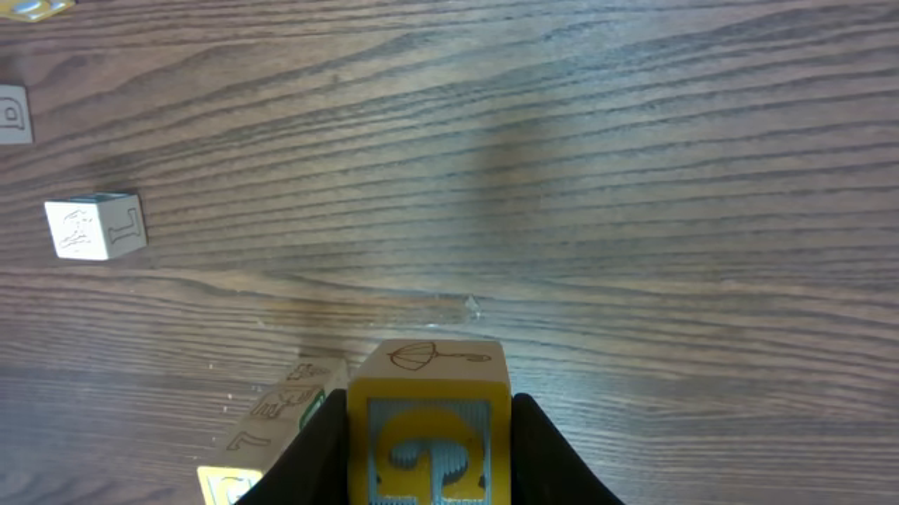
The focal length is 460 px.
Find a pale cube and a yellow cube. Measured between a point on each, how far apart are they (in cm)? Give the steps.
Pale cube: pixel (99, 232), depth ≈ 23.2 cm
Yellow cube: pixel (429, 394), depth ≈ 8.3 cm
Difference across the image ≈ 17.9 cm
Depth difference = 23.2 − 8.3 = 14.9 cm
Distance = √(difference across the image² + depth difference²) = √(17.9² + 14.9²) = 23.3 cm
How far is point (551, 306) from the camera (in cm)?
23.6
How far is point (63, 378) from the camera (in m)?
0.30
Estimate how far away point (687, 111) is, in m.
0.20
